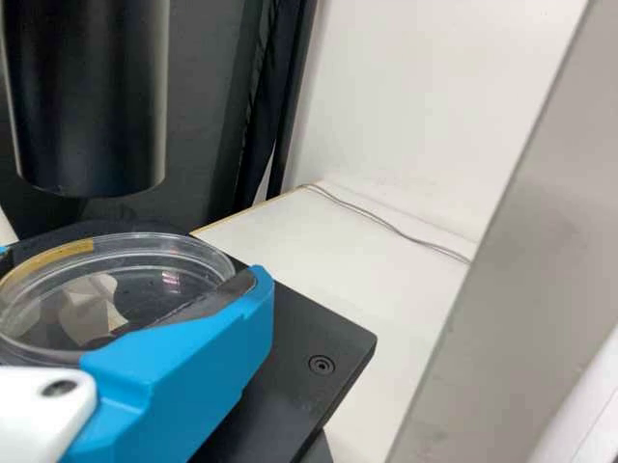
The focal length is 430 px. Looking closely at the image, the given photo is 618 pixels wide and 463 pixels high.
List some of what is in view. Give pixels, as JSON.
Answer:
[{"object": "clear petri dish", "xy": [106, 299]}]

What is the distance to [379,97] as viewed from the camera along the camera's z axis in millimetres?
803

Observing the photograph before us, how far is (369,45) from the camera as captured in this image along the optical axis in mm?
780

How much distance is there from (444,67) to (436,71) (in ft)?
0.05

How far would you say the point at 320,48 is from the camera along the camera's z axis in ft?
2.72

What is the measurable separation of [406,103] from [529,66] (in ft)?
0.66

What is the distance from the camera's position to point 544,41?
0.65 metres

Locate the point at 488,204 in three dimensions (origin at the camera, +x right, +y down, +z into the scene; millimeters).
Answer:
(316, -46, 770)

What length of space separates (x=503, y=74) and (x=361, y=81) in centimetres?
24.2

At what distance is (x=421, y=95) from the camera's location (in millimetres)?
764

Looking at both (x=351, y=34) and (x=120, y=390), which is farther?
(x=351, y=34)

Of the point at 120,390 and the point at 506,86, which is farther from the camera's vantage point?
the point at 506,86

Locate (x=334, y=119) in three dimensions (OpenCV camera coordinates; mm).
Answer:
(51, -222, 863)

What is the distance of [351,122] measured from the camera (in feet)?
2.78

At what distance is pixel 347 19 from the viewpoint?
78.3 cm

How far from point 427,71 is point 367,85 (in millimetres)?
111

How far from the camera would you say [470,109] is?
73.3 centimetres
